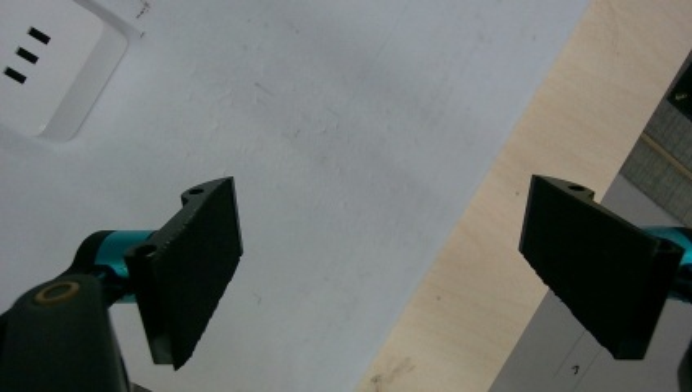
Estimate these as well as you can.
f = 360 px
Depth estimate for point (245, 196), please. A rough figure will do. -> Roughly 0.26 m.
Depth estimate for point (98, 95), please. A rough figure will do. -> Roughly 0.24 m.
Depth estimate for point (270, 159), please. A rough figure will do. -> Roughly 0.26 m.
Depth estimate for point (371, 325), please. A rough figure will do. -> Roughly 0.28 m.
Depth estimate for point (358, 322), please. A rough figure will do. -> Roughly 0.28 m.
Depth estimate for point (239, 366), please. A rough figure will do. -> Roughly 0.27 m.
